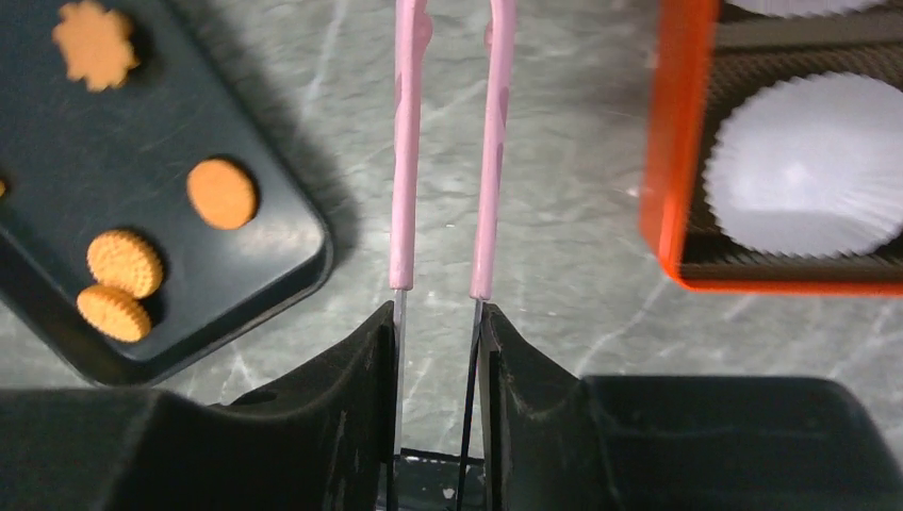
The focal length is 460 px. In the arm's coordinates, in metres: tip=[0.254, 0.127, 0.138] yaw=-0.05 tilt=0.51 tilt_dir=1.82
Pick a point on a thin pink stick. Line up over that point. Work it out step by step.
Thin pink stick: at (499, 32)
Going straight down, the gripper lands at: (487, 203)
Error right in the picture ≈ 0.015 m
Error up in the picture ≈ 0.083 m
Picture right, in the arm's axes = (cos(yaw), sin(yaw)) = (cos(-0.05), sin(-0.05)) = (0.999, -0.050)
Picture up, in the arm's axes = (-sin(yaw), cos(yaw)) = (0.050, 0.999)
Move = error right × picture right + error up × picture up = 0.015 × (0.999, -0.050) + 0.083 × (0.050, 0.999) = (0.019, 0.082) m
Target = tip + move = (0.254, 0.127) + (0.019, 0.082) = (0.273, 0.209) m
Distance to move = √(0.019² + 0.082²) = 0.084 m
Lined up before the move (within 0.02 m)? 0.084 ≥ 0.02, so no
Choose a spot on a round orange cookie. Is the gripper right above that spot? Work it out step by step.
Round orange cookie: at (220, 186)
Going straight down, the gripper lands at: (487, 203)
Error right in the picture ≈ -0.159 m
Error up in the picture ≈ 0.007 m
Picture right, in the arm's axes = (cos(yaw), sin(yaw)) = (cos(-0.05), sin(-0.05)) = (0.999, -0.050)
Picture up, in the arm's axes = (-sin(yaw), cos(yaw)) = (0.050, 0.999)
Move = error right × picture right + error up × picture up = -0.159 × (0.999, -0.050) + 0.007 × (0.050, 0.999) = (-0.158, 0.015) m
Target = tip + move = (0.254, 0.127) + (-0.158, 0.015) = (0.096, 0.142) m
Distance to move = √((-0.158)² + 0.015²) = 0.159 m
Lined up (within 0.02 m)? 0.159 ≥ 0.02, so no
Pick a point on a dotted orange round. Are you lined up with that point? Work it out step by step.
Dotted orange round: at (124, 261)
Going straight down, the gripper lands at: (487, 203)
Error right in the picture ≈ -0.237 m
Error up in the picture ≈ -0.045 m
Picture right, in the arm's axes = (cos(yaw), sin(yaw)) = (cos(-0.05), sin(-0.05)) = (0.999, -0.050)
Picture up, in the arm's axes = (-sin(yaw), cos(yaw)) = (0.050, 0.999)
Move = error right × picture right + error up × picture up = -0.237 × (0.999, -0.050) + (-0.045) × (0.050, 0.999) = (-0.239, -0.033) m
Target = tip + move = (0.254, 0.127) + (-0.239, -0.033) = (0.015, 0.094) m
Distance to move = √((-0.239)² + (-0.033)²) = 0.241 m
Lined up (within 0.02 m)? 0.241 ≥ 0.02, so no
